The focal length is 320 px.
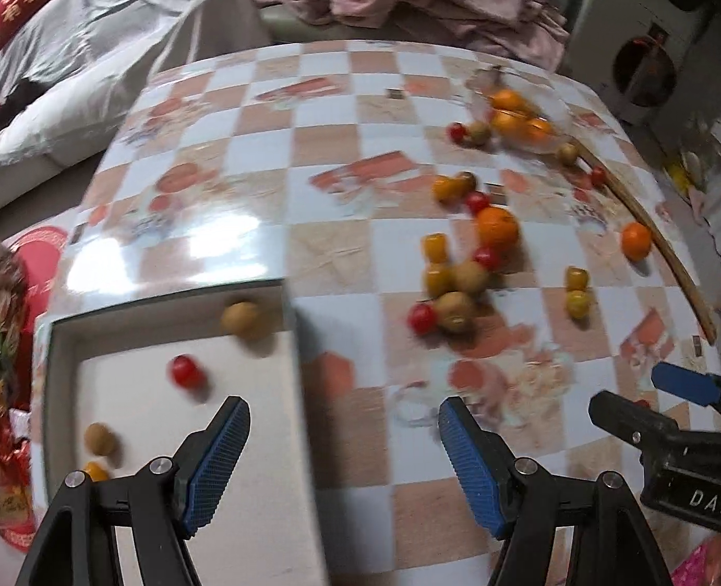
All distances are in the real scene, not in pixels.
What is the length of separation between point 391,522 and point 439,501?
33 millimetres

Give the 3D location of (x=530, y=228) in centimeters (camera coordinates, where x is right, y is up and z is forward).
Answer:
(15.0, 5.9, 25.3)

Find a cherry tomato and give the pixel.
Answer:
(188,371)

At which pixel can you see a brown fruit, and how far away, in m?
[240,318], 0.187 m

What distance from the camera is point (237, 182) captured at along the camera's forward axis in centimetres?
26.3

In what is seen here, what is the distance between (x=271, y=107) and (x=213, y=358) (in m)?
0.281

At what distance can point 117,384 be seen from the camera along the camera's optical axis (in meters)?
0.182

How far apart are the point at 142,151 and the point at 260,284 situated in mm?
277

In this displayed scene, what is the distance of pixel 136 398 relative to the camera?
179 millimetres

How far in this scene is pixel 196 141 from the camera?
0.955 ft

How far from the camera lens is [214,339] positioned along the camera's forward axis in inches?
7.94

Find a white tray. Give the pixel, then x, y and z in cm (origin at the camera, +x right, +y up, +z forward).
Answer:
(271, 412), at (-5.5, -7.3, 18.3)

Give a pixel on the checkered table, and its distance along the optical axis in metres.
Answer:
(341, 252), 0.235 metres

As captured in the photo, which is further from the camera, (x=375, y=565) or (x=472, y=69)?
(x=472, y=69)

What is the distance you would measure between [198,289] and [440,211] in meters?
0.193

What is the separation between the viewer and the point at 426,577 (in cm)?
14.3

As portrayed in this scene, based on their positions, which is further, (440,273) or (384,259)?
(384,259)

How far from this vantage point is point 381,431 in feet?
0.607

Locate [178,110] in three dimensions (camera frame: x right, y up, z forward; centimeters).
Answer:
(-23.1, 24.5, 32.2)

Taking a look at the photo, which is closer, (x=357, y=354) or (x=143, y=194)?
(x=357, y=354)

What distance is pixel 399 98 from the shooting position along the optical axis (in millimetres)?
323
